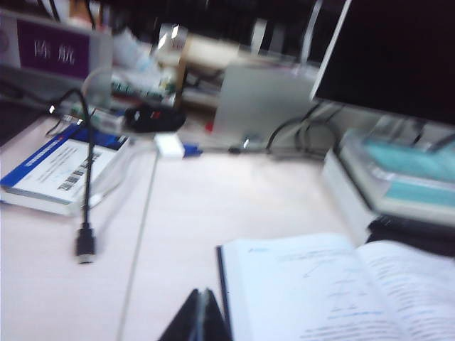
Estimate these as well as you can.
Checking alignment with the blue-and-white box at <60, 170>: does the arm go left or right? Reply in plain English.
The blue-and-white box at <60, 170> is positioned to the gripper's left.
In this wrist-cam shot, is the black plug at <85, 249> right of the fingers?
no
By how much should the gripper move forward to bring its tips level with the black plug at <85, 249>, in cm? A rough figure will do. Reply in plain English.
The forward distance from the fingertips along the gripper's pointing direction to the black plug at <85, 249> is 20 cm.
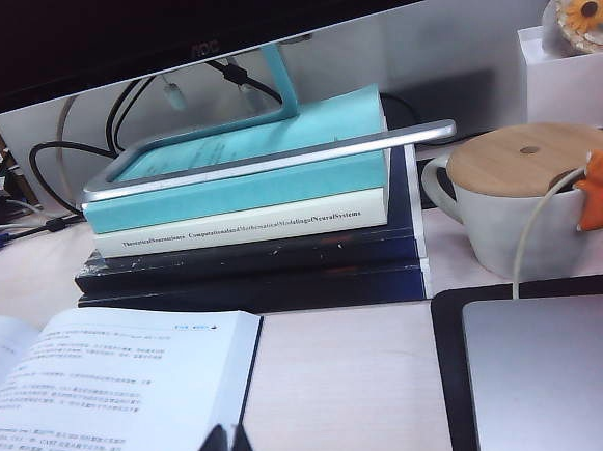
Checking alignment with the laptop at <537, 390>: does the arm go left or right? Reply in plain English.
The laptop at <537, 390> is positioned to the gripper's right.
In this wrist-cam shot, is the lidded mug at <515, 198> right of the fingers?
yes
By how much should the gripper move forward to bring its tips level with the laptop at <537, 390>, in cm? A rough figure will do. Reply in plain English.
The forward distance from the fingertips along the gripper's pointing direction to the laptop at <537, 390> is 10 cm.
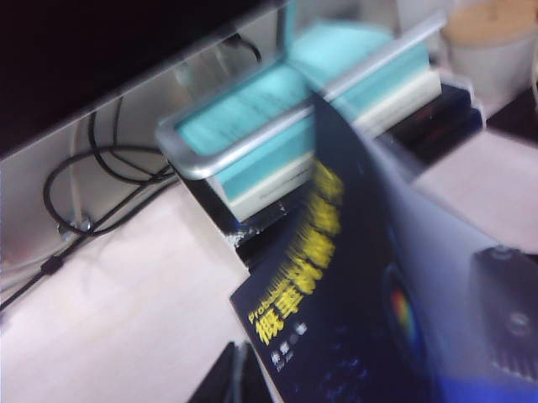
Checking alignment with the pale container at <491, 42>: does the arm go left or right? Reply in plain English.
The pale container at <491, 42> is positioned to the gripper's right.
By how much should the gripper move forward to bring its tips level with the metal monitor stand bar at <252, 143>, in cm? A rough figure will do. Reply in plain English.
The forward distance from the fingertips along the gripper's pointing direction to the metal monitor stand bar at <252, 143> is 26 cm.
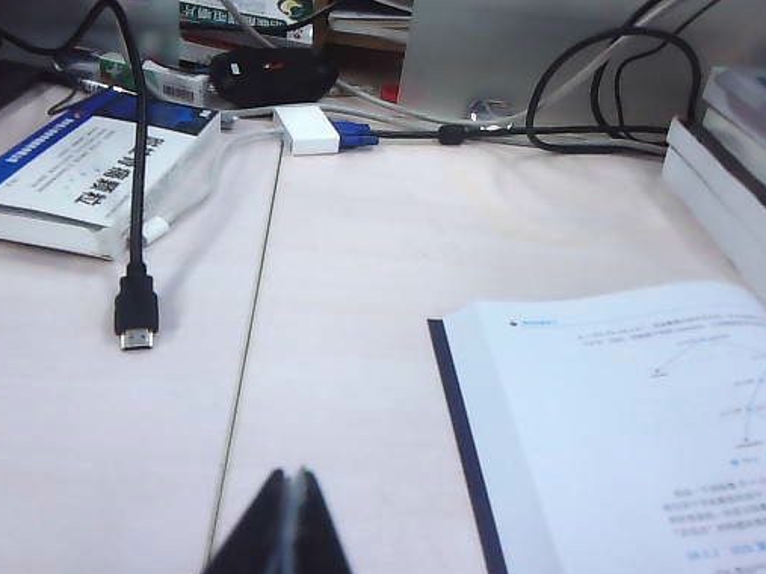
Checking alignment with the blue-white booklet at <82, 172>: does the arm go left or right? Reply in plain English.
The blue-white booklet at <82, 172> is positioned to the gripper's left.
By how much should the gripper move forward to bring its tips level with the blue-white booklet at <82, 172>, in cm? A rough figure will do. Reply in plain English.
The forward distance from the fingertips along the gripper's pointing direction to the blue-white booklet at <82, 172> is 32 cm.
